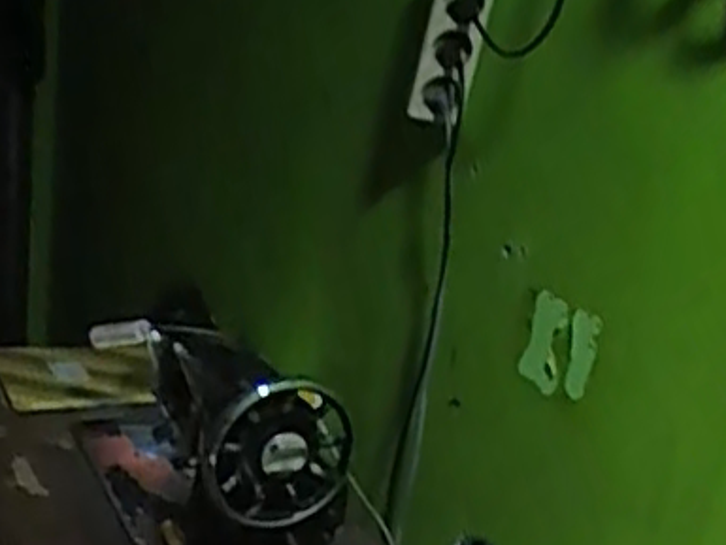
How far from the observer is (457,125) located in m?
0.972

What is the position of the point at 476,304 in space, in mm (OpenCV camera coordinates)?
(105, 30, 1017)

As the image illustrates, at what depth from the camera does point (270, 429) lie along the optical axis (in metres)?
0.914

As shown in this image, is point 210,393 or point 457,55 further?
point 210,393

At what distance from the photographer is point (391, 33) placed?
1.108 m

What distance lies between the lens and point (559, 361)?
0.922 meters

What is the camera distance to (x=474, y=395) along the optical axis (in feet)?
3.515

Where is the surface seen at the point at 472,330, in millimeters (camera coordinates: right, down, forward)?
(103, 55, 1031)

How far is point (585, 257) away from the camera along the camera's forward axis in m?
0.900

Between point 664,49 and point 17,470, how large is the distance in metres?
0.738

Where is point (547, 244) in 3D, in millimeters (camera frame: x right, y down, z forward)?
(158, -24, 935)

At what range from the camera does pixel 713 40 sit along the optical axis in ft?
2.420

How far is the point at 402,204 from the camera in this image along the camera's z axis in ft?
3.538

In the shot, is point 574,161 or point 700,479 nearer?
point 700,479

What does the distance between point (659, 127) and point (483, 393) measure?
36.0 centimetres

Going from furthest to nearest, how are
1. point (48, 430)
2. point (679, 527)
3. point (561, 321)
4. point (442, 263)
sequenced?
point (48, 430) > point (442, 263) > point (561, 321) > point (679, 527)

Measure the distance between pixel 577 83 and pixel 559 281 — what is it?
0.557 ft

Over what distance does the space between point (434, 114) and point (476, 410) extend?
0.979 feet

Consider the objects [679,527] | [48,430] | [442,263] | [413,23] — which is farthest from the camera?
[48,430]

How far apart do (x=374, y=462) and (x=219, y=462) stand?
0.977 feet

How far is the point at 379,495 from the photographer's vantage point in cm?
119.1

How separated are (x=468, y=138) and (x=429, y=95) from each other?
0.176 feet
